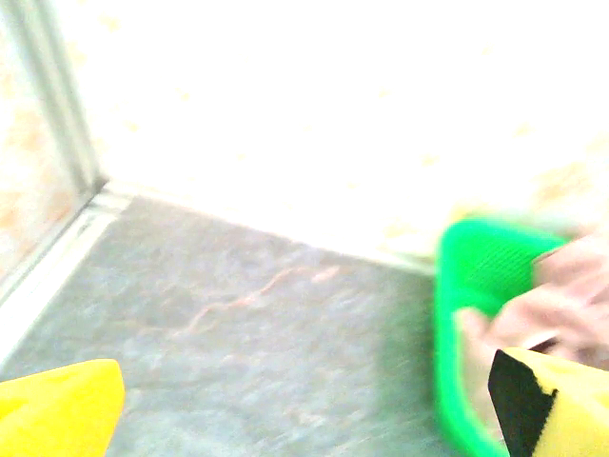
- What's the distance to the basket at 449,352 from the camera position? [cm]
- 32.2cm
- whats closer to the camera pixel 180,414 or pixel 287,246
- pixel 180,414
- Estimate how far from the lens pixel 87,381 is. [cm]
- 8.0cm
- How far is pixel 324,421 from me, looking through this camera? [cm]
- 35.7cm
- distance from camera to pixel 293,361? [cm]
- 39.1cm
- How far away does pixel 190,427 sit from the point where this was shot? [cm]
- 33.6cm
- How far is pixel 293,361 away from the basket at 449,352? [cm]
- 15.6cm
